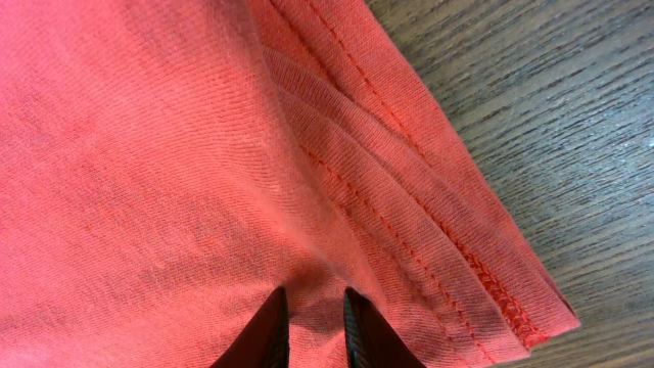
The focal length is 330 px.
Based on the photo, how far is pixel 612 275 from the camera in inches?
3.44

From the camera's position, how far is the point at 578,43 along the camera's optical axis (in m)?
0.07

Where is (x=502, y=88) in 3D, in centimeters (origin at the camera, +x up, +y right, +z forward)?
(2.1, 3.9, 7.2)

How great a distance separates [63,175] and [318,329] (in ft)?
0.27

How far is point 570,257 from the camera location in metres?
0.09

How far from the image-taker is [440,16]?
68 mm

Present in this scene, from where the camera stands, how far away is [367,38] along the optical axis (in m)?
0.07

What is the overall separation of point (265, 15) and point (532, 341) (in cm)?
10.5

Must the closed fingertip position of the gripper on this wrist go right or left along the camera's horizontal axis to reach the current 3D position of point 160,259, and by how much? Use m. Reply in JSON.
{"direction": "left", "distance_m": 0.046}

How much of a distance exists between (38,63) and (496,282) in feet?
0.40

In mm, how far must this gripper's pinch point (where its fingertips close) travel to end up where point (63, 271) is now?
79

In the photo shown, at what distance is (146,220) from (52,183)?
1.06 inches

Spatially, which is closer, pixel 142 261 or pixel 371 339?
pixel 371 339

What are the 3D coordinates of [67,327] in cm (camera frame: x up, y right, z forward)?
(-4.8, -8.5, 10.8)

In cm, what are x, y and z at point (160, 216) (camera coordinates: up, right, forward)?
(-0.9, -4.4, 8.9)

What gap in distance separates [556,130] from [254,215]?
0.07 meters

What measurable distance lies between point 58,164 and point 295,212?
64 mm

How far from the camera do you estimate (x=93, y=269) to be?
98 millimetres

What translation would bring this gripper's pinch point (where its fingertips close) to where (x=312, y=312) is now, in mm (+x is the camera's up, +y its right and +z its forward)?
(-2, -3, -1)

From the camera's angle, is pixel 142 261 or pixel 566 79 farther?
pixel 142 261

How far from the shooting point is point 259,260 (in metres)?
0.09

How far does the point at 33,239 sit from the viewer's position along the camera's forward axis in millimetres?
97

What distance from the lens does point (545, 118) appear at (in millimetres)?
74

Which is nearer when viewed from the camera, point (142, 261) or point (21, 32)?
point (21, 32)
